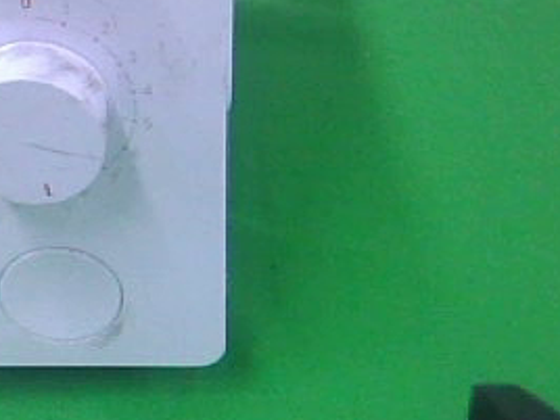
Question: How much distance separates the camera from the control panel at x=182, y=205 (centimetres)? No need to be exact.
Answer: 27 cm

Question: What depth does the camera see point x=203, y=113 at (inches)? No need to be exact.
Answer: 10 in

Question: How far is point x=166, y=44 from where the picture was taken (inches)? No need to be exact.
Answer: 10 in

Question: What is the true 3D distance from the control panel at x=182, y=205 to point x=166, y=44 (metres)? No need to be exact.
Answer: 0.05 m

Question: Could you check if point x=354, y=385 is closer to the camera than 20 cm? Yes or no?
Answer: no

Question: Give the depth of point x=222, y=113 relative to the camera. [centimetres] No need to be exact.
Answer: 26 cm

